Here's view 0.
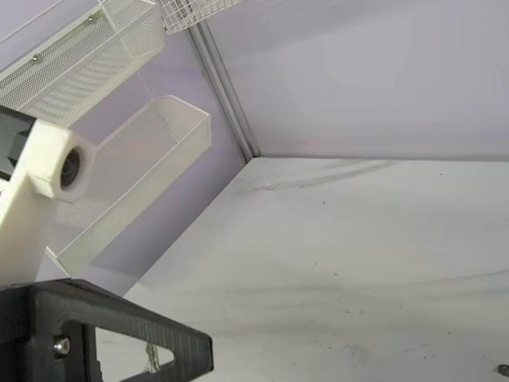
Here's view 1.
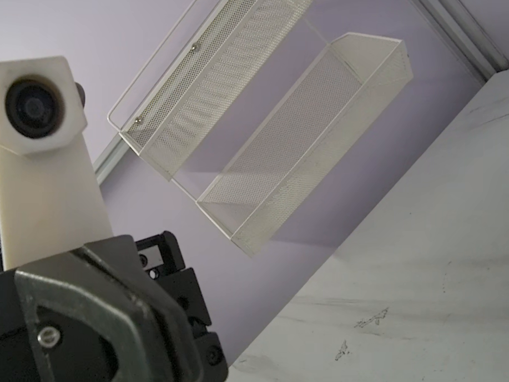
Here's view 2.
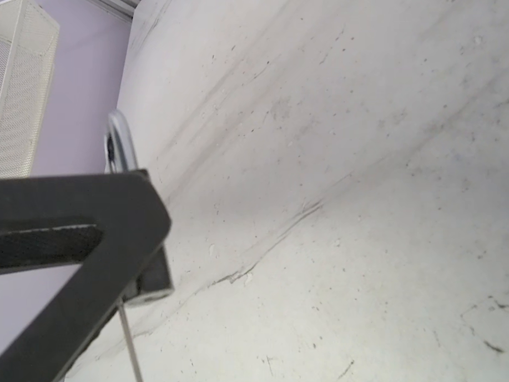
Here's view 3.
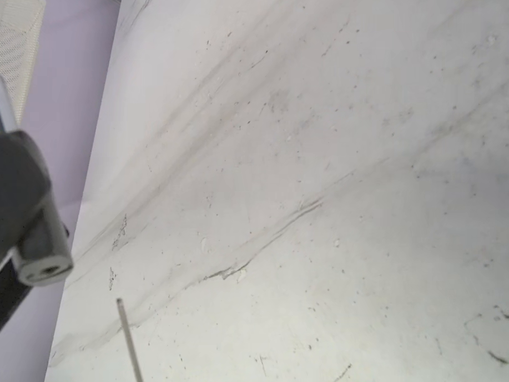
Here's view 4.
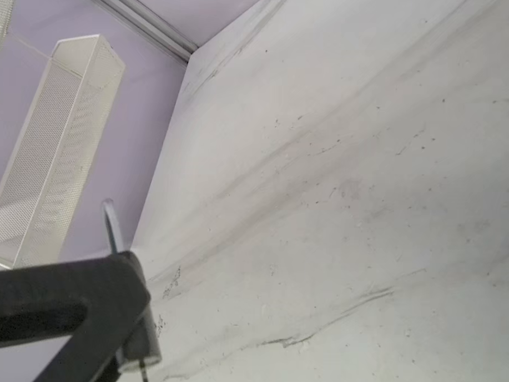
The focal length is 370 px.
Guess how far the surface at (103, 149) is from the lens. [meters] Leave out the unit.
0.643
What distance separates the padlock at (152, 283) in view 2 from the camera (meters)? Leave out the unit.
0.081
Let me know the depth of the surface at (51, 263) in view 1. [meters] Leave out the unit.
0.114
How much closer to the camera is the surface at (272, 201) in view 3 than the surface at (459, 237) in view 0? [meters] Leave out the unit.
0.221
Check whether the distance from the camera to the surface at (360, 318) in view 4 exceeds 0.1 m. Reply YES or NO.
YES
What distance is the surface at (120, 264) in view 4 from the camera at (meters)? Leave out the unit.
0.093
